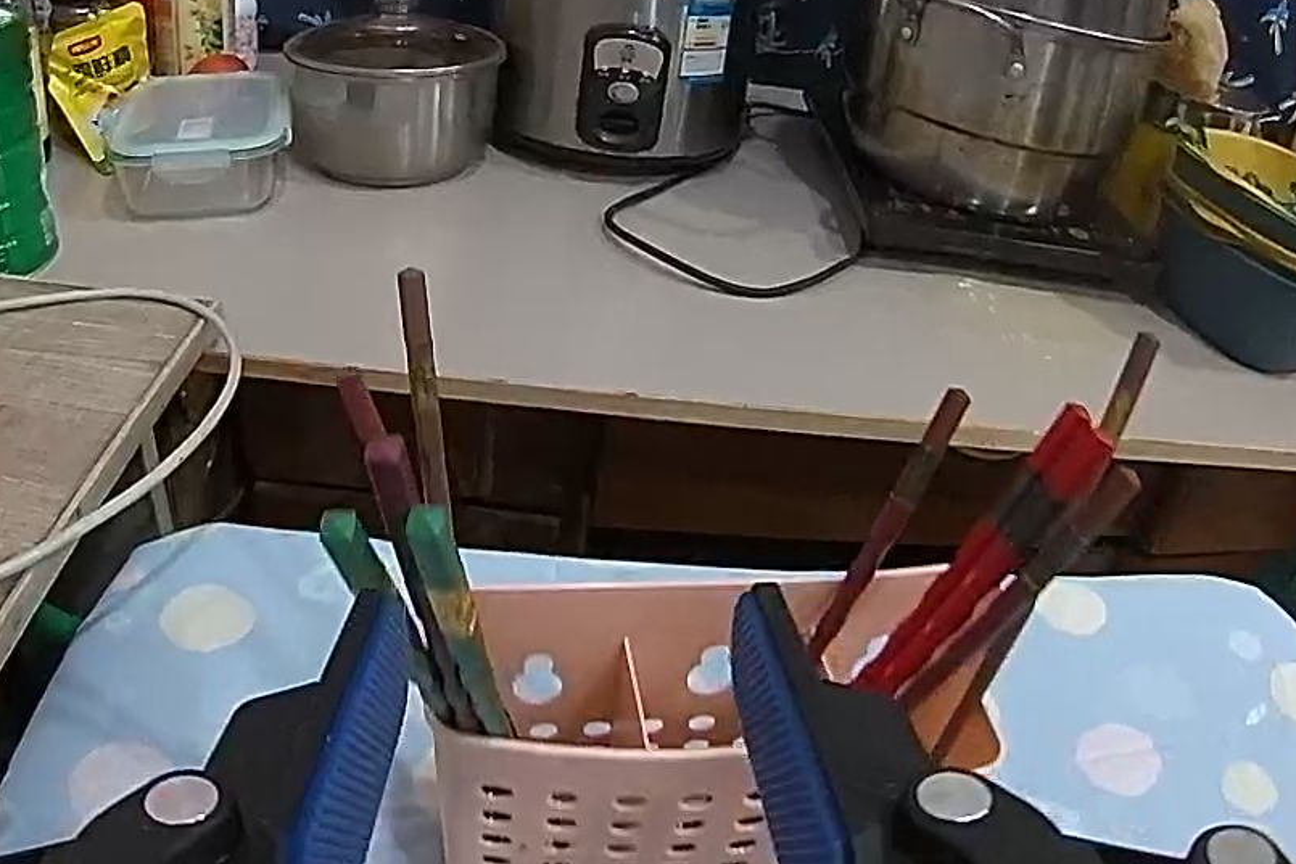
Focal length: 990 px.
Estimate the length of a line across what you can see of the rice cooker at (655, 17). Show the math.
True size ≈ 22.6 cm
Opposite edges: (495, 6), (755, 24)
Apparent size = √((755 − 495)² + (24 − 6)²) = 261 px
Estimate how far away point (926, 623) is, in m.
0.262
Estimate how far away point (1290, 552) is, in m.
0.779
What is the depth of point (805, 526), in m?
0.765
